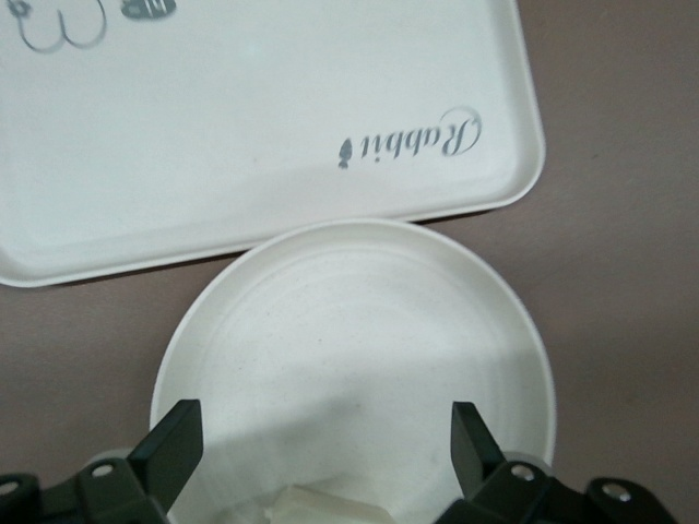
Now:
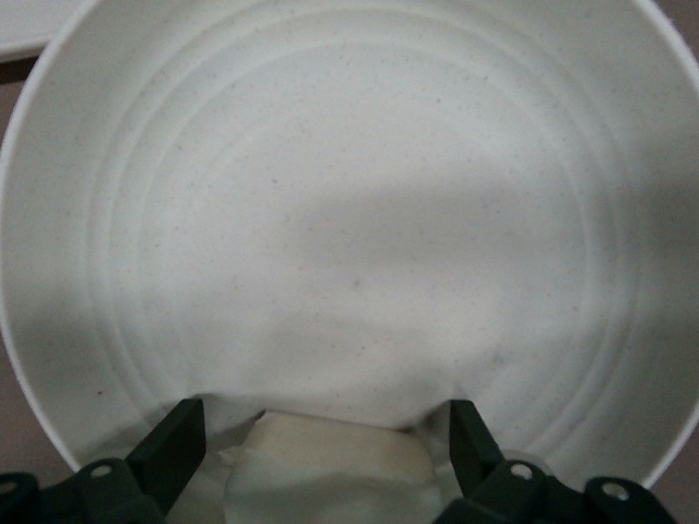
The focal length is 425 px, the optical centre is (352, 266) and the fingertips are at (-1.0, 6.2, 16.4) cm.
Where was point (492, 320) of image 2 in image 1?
[432, 435]
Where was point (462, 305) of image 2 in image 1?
[417, 423]
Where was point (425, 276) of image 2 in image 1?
[397, 404]
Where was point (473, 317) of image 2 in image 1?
[422, 432]
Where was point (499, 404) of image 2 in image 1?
[432, 491]
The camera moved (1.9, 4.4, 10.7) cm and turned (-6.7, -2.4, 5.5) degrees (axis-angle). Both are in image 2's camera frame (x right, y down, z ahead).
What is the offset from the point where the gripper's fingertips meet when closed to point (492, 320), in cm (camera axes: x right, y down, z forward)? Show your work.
Same point in image 1: (432, 435)
Lens distortion: small
Corrected for the turn = (432, 435) rotated by (6.7, 2.4, -5.5) degrees = (460, 372)
Shift in y = 372 − 320 = 52 px
Pixels from centre = 372 − 266 = 106 px
Depth = (focal length × move down − pixels from centre × move ahead) / shift = (425 × 4.4 − 106 × 10.7) / 52 = (1870 − 1134.2) / 52 = 735.8 / 52 = 14.1 cm
Right of the camera = (x − centre x) × depth / focal length = (492 − 352) × 14.1 / 425 = 4.6 cm
Down from the camera = (y − centre y) × depth / focal length = (320 − 266) × 14.1 / 425 = 1.8 cm
From the fingertips = (right, down, depth) − fingertips = (4.6, 1.8, 14.1) − (-1.0, 6.2, 16.4) = (5.6, -4.4, -2.3) cm
Between the fingers? no
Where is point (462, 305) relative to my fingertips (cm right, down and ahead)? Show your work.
Same point in image 1: (417, 423)
Lens distortion: small
Corrected for the turn = (417, 423) rotated by (6.7, 2.4, -5.5) degrees = (445, 362)
Shift in y = 362 − 305 = 57 px
Pixels from centre = 362 − 266 = 96 px
Depth = (focal length × move down − pixels from centre × move ahead) / shift = (425 × 4.4 − 96 × 10.7) / 57 = (1870 − 1027.2) / 57 = 842.8 / 57 = 14.8 cm
Right of the camera = (x − centre x) × depth / focal length = (462 − 352) × 14.8 / 425 = 3.8 cm
Down from the camera = (y − centre y) × depth / focal length = (305 − 266) × 14.8 / 425 = 1.4 cm
From the fingertips = (right, down, depth) − fingertips = (3.8, 1.4, 14.8) − (-1.0, 6.2, 16.4) = (4.8, -4.8, -1.6) cm
Between the fingers? no
